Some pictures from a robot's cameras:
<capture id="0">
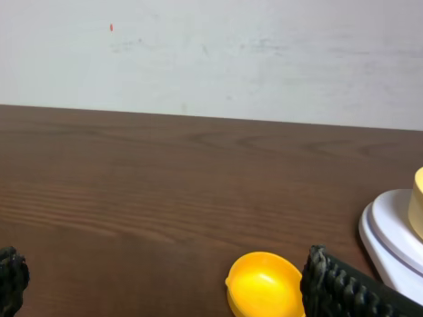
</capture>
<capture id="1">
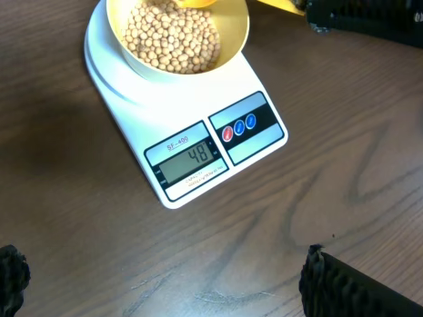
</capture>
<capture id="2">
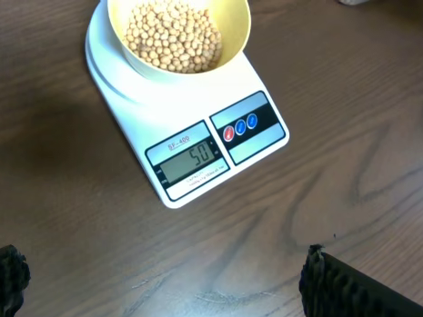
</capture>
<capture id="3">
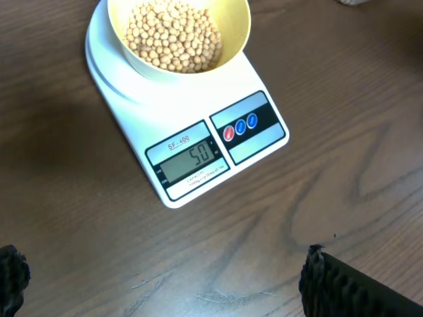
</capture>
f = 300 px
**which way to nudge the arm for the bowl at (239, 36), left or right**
right

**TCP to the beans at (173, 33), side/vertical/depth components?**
right by 0.5 centimetres / up by 6.0 centimetres / forward by 22.2 centimetres

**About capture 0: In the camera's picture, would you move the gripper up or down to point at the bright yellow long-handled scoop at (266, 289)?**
down

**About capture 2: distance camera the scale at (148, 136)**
27.5 centimetres

